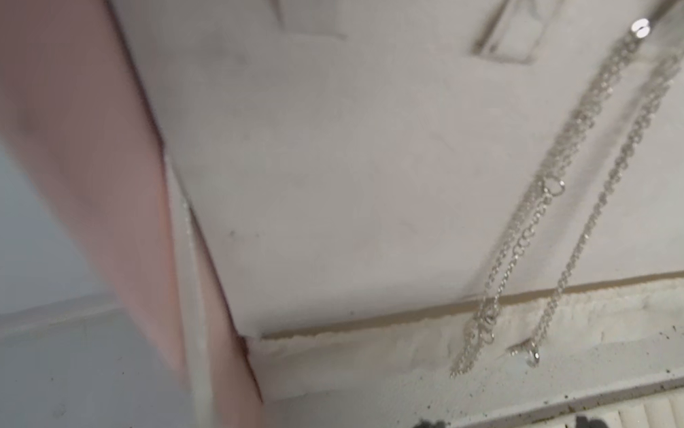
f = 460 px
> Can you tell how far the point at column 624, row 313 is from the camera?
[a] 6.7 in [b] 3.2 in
a
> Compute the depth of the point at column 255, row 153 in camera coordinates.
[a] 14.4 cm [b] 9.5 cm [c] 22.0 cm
b
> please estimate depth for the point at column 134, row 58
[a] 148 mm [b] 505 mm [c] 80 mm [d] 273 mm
c
